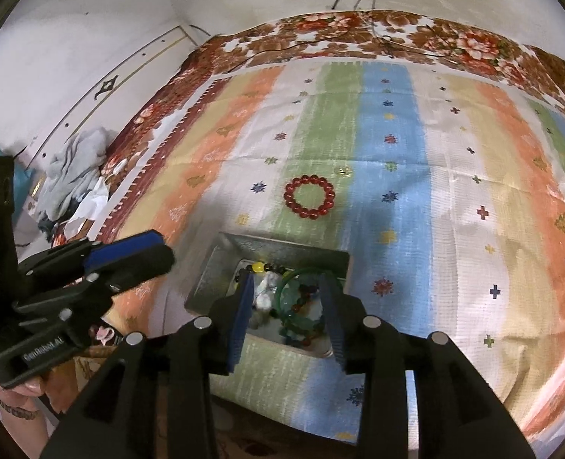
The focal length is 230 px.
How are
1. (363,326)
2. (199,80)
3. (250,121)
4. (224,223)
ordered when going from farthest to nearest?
(199,80) > (250,121) > (224,223) > (363,326)

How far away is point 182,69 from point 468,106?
3.644 ft

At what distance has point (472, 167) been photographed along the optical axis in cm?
25.6

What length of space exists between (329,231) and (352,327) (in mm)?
210

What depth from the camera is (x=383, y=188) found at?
0.940 ft

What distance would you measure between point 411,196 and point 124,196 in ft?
1.867

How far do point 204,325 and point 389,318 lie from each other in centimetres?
19.4

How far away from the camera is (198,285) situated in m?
0.219

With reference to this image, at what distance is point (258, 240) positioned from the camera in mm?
225

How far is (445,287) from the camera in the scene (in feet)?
0.649

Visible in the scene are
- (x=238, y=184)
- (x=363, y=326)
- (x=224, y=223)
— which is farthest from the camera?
(x=238, y=184)

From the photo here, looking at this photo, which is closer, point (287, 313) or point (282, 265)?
point (287, 313)

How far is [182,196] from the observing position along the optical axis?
381 mm

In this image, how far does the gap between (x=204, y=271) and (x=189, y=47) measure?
1255mm

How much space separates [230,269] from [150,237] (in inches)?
5.78

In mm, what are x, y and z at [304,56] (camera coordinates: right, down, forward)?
(65, -529, 569)

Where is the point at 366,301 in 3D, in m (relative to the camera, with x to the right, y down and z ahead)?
(0.087, 0.075, 0.224)

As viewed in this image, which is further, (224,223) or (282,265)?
(224,223)

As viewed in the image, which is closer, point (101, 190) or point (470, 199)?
point (470, 199)

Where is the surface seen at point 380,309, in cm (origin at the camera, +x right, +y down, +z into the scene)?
(10.0, 8.2, 21.3)

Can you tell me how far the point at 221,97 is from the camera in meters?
0.559

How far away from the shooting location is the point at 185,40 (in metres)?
0.839

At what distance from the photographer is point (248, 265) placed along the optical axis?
28.0 cm
